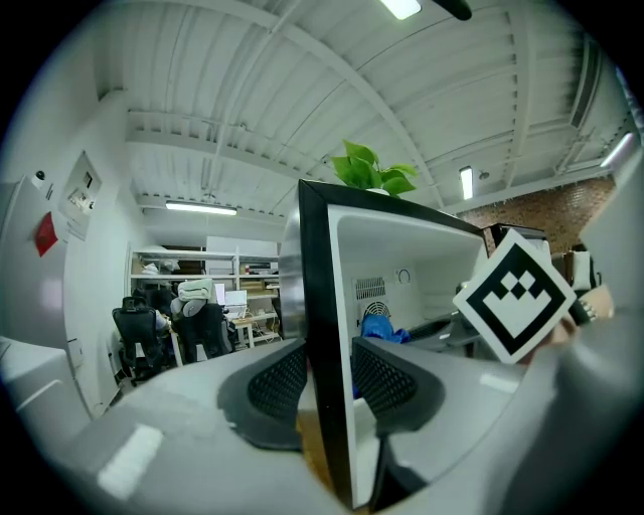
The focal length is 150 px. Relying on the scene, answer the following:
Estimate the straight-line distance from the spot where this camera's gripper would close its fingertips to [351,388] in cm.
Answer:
6.2

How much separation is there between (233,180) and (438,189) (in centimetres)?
395.5

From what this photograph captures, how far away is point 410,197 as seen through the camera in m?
2.976

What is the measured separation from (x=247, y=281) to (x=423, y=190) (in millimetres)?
4107

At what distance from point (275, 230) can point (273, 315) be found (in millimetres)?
2150

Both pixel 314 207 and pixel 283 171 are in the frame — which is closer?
pixel 314 207

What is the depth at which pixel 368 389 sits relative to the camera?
0.076 m

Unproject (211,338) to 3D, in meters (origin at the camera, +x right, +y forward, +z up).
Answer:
(-1.064, 1.115, -0.709)

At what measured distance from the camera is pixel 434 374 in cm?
4.4

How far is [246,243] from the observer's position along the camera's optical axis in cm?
371.3

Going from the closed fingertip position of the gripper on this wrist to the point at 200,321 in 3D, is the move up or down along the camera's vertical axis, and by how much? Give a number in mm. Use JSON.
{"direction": "down", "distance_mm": 479}

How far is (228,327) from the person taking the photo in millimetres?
1444

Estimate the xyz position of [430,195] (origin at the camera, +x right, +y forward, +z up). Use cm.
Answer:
(228.8, 285.0, 147.5)

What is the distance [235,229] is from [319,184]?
412.2cm

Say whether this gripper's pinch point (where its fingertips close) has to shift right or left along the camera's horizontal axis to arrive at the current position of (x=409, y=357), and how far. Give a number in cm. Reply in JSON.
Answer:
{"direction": "right", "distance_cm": 3.2}

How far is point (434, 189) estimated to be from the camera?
2469 millimetres

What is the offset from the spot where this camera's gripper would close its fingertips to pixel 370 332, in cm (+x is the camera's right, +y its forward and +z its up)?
(3.8, 3.8, -2.1)

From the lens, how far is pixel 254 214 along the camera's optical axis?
3.243 m

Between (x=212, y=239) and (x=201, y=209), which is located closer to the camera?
(x=201, y=209)

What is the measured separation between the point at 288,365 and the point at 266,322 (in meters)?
3.798

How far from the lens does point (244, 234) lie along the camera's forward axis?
12.097ft

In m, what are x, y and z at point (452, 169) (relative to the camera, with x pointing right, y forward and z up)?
(2.252, 2.025, 1.668)

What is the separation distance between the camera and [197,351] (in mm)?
1022

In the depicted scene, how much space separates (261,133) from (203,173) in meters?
1.214

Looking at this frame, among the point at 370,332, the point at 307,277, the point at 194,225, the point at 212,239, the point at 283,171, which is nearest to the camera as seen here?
the point at 307,277

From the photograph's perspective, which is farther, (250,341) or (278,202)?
(278,202)

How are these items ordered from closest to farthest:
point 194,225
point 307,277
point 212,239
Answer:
point 307,277 → point 194,225 → point 212,239
